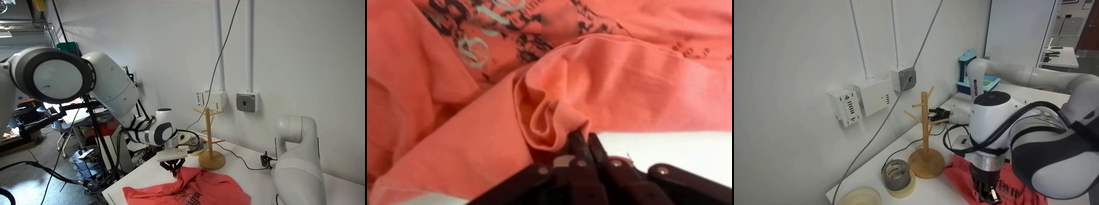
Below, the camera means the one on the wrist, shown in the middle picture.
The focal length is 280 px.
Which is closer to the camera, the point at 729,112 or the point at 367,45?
the point at 367,45

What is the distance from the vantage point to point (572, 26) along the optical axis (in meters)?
0.20

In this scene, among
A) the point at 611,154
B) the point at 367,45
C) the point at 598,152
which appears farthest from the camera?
the point at 611,154

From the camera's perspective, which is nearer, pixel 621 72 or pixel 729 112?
pixel 621 72

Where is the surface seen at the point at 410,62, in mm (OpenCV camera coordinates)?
(-100, -29, 196)

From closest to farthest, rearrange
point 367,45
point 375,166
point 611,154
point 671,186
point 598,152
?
point 671,186 → point 598,152 → point 367,45 → point 375,166 → point 611,154

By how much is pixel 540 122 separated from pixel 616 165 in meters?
0.06

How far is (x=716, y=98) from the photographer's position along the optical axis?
0.21 metres

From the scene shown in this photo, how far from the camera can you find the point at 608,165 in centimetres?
12.7

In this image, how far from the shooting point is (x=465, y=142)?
167 millimetres

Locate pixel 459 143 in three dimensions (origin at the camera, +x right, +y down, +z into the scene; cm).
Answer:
(-5.5, 2.5, 16.7)

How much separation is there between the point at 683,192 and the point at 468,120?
0.398 feet

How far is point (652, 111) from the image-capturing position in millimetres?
203

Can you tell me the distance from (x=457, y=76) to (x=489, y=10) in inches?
2.07

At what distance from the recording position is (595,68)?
0.20 metres

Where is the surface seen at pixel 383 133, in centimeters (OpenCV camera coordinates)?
(-12.6, 2.4, 20.4)

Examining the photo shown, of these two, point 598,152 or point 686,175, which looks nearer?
point 686,175

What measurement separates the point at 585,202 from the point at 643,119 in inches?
4.90

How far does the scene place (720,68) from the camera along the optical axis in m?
0.22

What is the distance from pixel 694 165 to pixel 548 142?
15.9 cm

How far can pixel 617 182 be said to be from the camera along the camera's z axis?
11.3 cm

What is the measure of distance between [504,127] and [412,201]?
5.41 inches

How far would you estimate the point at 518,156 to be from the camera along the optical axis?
0.553 feet
